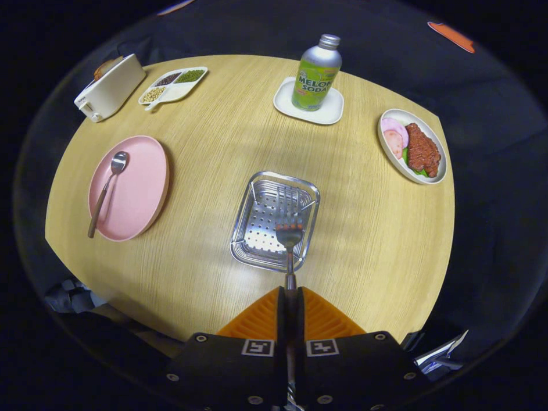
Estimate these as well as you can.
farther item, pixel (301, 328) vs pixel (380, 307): pixel (380, 307)
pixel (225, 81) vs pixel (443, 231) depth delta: 60 millimeters
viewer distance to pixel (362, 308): 251 millimeters
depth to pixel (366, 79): 417 millimeters
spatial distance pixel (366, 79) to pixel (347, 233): 557 millimeters
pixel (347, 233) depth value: 279 millimeters
